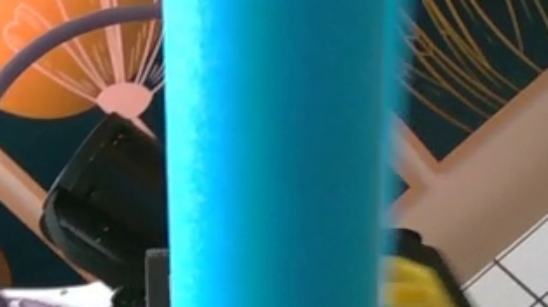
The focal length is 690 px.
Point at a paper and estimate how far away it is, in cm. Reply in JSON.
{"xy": [274, 192], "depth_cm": 4.9}
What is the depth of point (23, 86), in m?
0.736
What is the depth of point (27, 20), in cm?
71.4
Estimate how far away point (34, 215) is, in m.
0.774
